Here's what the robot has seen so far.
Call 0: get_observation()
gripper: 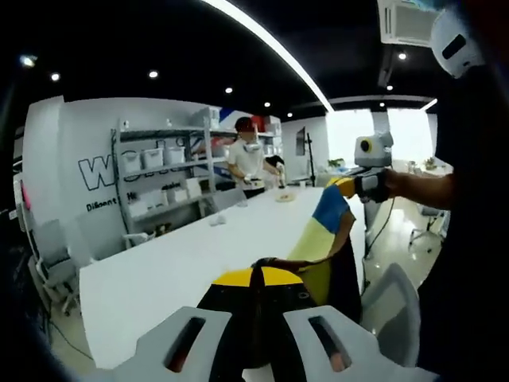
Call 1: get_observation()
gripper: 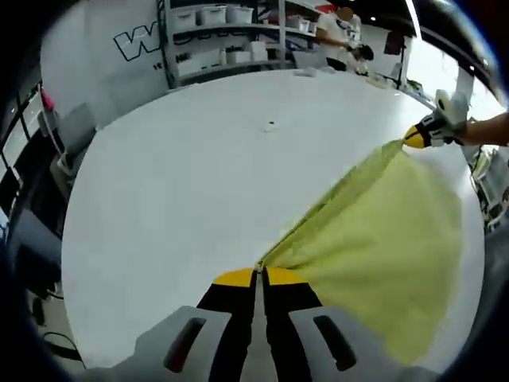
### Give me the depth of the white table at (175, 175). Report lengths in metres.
0.23 metres

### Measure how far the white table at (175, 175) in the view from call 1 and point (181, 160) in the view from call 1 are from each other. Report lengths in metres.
0.03 metres

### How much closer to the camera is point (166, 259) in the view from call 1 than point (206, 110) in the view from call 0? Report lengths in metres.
2.61 metres

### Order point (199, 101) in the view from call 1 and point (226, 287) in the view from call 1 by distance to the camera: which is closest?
point (226, 287) in the view from call 1

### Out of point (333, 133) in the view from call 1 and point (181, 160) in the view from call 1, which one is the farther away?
point (333, 133) in the view from call 1

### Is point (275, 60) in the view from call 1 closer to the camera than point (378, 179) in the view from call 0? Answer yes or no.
no

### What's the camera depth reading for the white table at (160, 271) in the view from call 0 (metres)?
0.62 metres

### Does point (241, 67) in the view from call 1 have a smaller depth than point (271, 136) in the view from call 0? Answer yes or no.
yes

